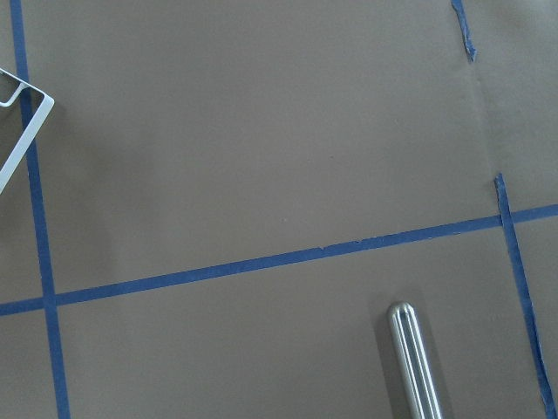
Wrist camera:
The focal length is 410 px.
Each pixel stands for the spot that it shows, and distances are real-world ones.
Between the spot at x=90, y=13 and the spot at x=425, y=120, the distance is 0.32 m.
distance from the spot at x=5, y=78 to the spot at x=234, y=295 is roughly 0.28 m
From the viewpoint of this photo, the spot at x=234, y=295 is 0.35 m away.
The spot at x=250, y=242 is at a depth of 0.35 m.
The spot at x=5, y=78 has a depth from the camera of 0.36 m.
